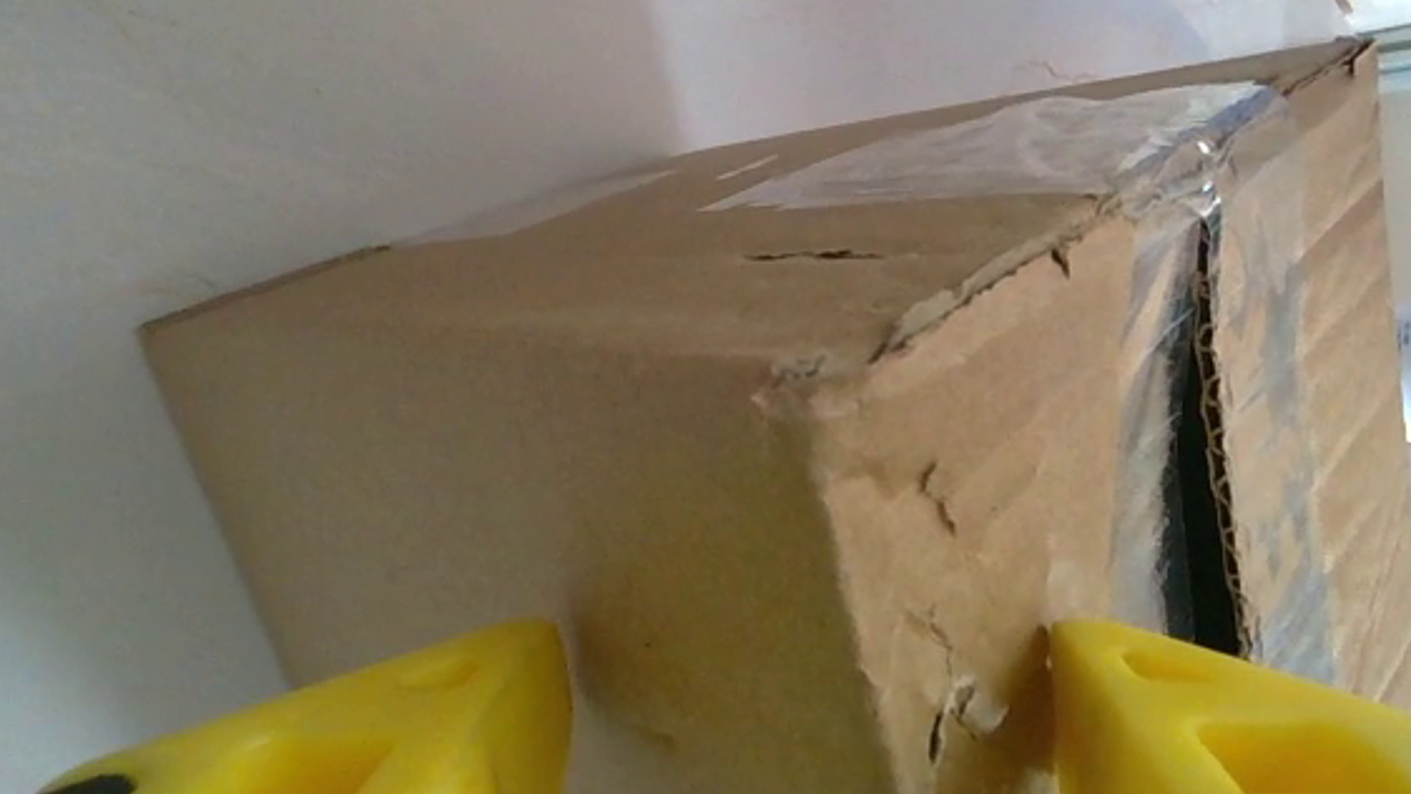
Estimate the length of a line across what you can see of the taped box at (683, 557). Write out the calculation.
Real size ≈ 19.3 cm
Edges: (270, 626), (1401, 438)
Apparent size = sqrt((1401 - 270)^2 + (626 - 438)^2) = 1147 px
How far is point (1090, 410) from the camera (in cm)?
9.2
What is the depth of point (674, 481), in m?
0.078
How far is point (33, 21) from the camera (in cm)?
16.2
